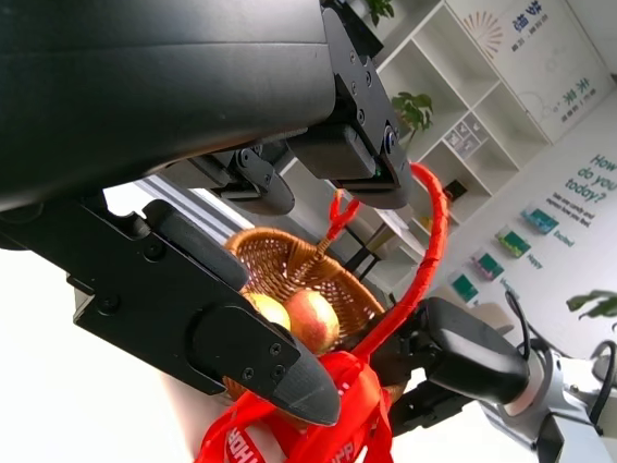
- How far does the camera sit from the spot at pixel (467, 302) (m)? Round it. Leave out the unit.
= 3.43
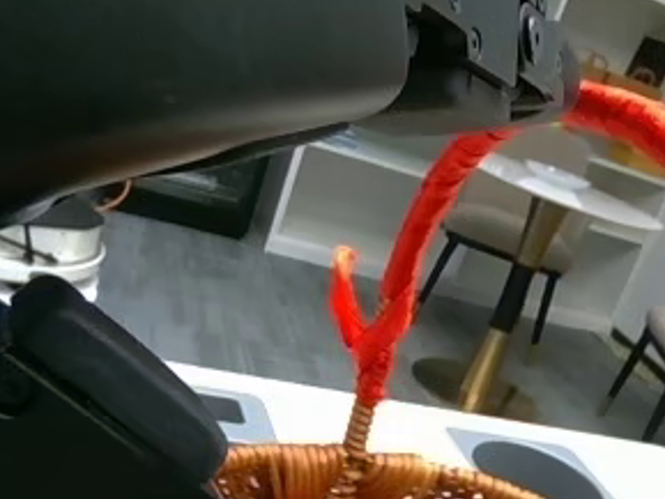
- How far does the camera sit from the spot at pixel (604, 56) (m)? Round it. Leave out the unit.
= 3.92
